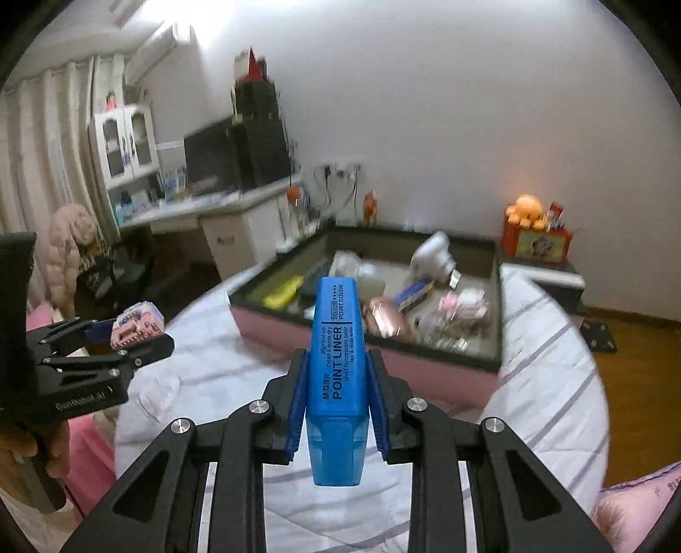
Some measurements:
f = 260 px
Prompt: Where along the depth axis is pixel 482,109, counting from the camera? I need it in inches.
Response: I'd estimate 33.0 in.

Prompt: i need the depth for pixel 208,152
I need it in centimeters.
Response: About 131.9 cm.

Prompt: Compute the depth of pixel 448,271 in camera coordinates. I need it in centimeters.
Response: I'd estimate 31.5 cm.

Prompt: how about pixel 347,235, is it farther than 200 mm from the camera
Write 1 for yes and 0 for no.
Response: 1

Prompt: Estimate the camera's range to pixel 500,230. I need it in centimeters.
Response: 112.1 cm, roughly.

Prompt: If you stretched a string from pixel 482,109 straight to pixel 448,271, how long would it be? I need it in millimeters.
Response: Straight line: 1090 mm.

